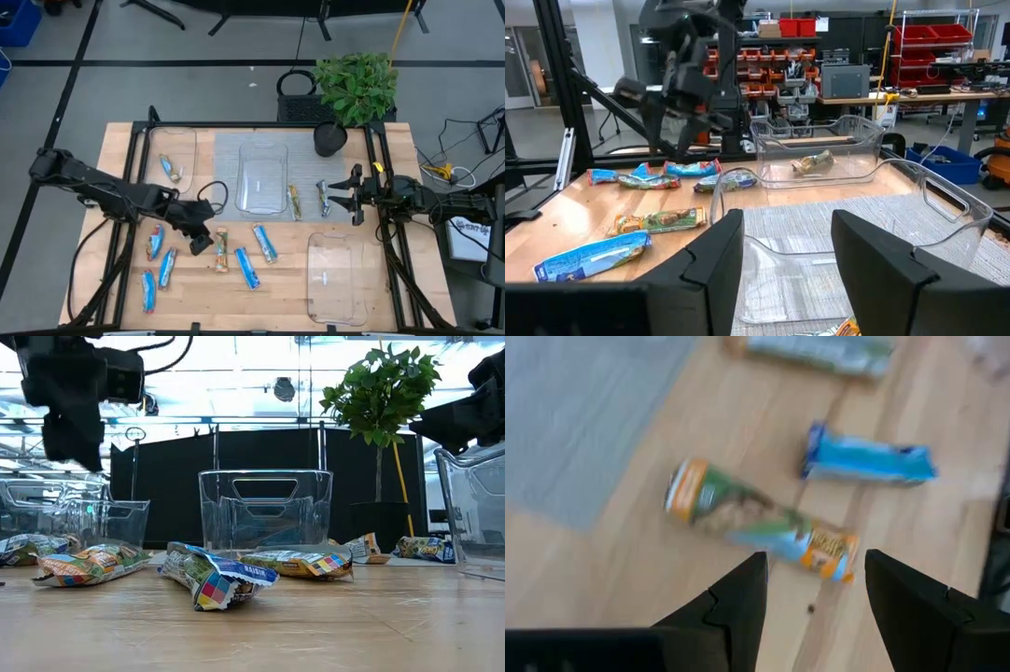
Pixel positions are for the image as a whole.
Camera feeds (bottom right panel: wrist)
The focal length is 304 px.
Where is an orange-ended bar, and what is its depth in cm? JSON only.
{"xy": [761, 518], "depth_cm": 20.0}
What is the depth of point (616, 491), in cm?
17.6
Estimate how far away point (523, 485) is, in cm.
15.7
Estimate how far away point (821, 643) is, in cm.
23.2
